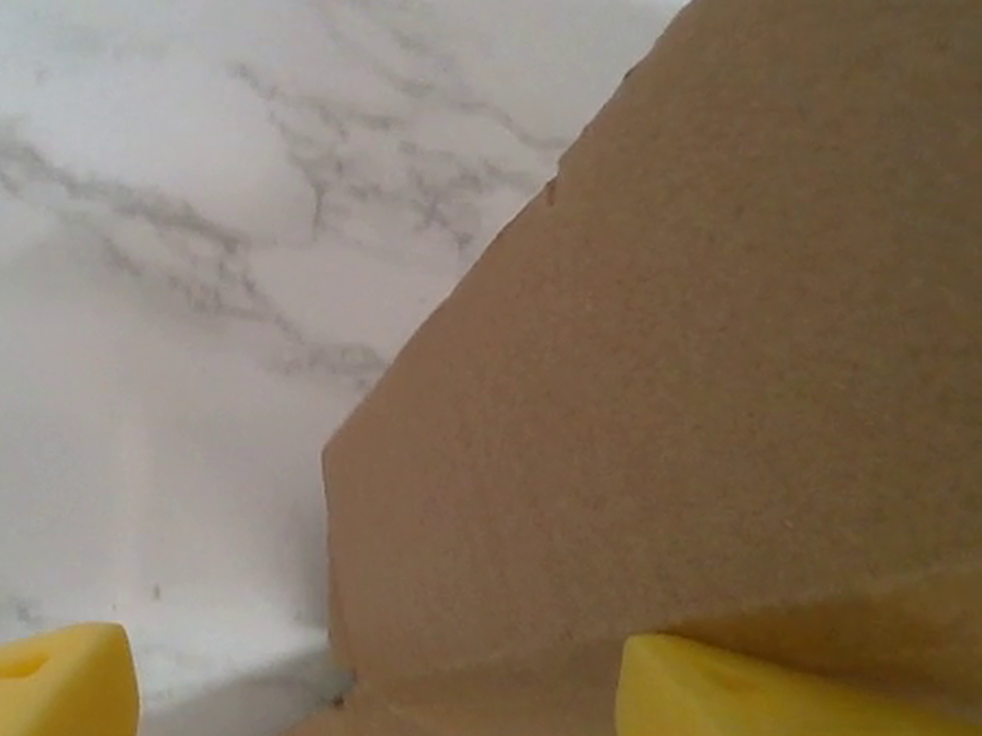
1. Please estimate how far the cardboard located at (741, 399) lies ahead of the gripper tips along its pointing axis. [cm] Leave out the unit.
0.6
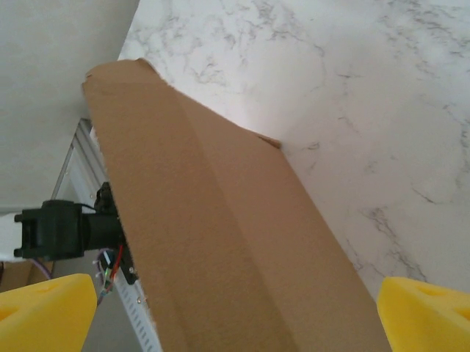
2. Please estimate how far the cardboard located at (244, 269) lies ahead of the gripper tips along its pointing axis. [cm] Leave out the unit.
2.9
